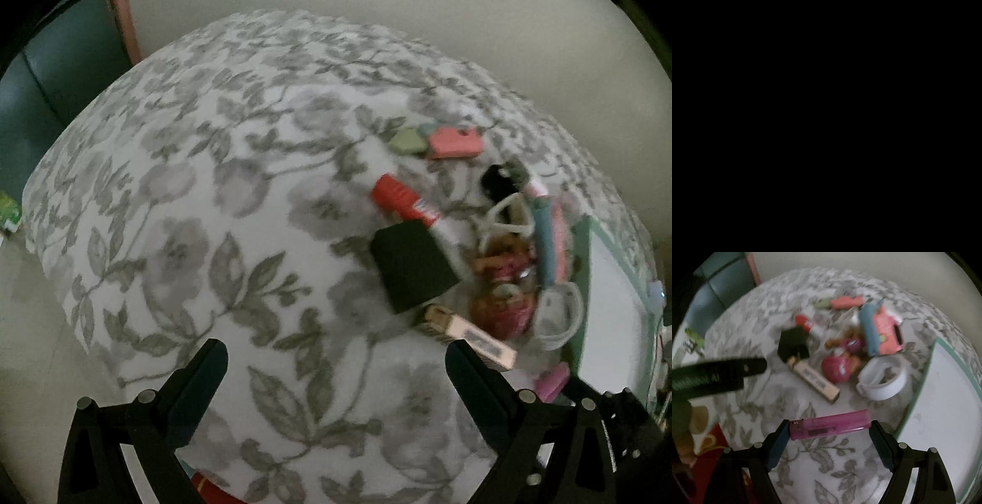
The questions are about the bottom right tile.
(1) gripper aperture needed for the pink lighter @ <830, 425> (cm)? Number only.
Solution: 1.9
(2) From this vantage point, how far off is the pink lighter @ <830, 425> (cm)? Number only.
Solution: 10.6
